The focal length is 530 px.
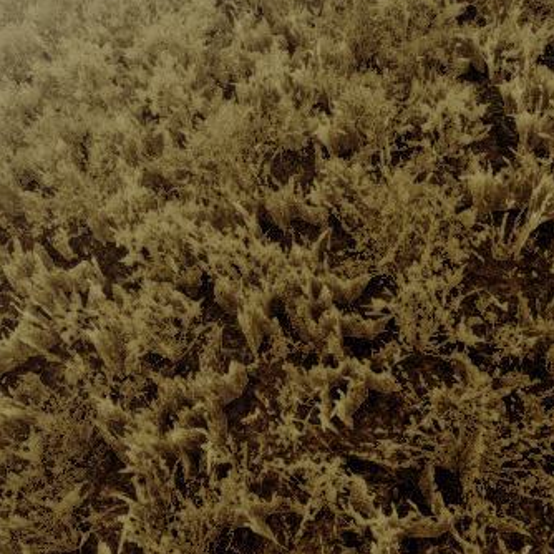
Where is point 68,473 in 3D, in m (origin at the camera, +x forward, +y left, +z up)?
(2.63, 1.02, -0.94)

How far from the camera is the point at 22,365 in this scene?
3233 millimetres

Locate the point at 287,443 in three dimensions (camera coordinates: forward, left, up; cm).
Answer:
(275, -2, -77)

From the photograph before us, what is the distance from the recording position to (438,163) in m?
3.51

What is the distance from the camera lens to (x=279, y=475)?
2.70 metres

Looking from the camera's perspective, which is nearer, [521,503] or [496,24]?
[521,503]

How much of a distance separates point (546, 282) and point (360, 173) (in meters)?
1.11

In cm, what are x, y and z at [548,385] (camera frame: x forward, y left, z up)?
(276, -118, -45)

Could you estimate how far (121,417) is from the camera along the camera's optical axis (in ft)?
9.06

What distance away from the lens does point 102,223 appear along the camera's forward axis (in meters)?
3.54

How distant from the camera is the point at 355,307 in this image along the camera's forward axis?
3118mm

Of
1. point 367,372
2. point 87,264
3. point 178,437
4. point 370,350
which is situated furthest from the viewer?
point 87,264

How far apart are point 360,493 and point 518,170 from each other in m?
1.86

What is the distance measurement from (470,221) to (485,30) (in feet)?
6.62

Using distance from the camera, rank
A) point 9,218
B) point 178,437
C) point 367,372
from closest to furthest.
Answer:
point 178,437 < point 367,372 < point 9,218

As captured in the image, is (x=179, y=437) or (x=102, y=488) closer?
(x=179, y=437)

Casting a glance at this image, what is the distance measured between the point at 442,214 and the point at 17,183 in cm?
318

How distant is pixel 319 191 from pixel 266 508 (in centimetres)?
177

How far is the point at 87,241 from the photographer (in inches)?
147

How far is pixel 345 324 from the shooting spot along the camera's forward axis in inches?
115

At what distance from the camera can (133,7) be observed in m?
4.92

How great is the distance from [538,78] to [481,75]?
51 cm

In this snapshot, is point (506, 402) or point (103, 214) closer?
point (506, 402)
